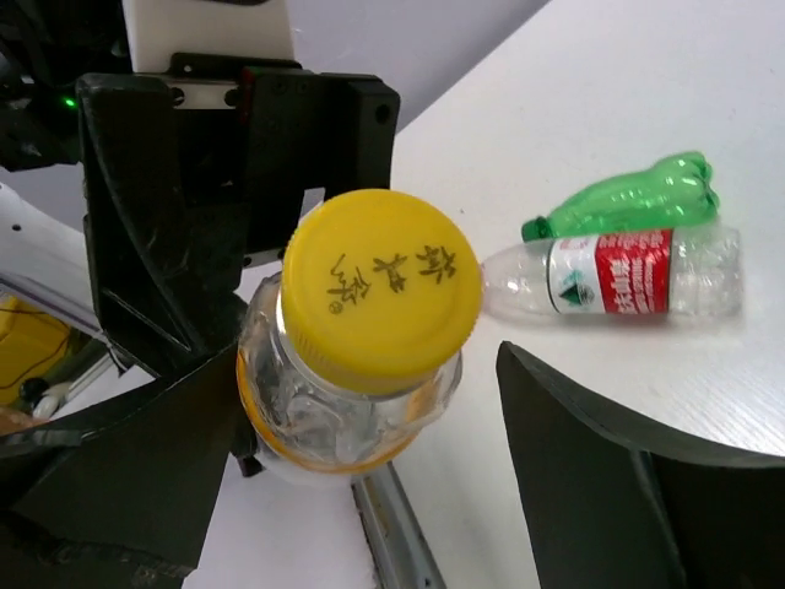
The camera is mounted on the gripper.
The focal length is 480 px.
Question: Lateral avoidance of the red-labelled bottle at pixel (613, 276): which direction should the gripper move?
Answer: left

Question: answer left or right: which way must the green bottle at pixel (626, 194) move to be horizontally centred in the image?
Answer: left

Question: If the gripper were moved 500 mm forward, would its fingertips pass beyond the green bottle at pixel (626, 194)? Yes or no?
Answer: yes

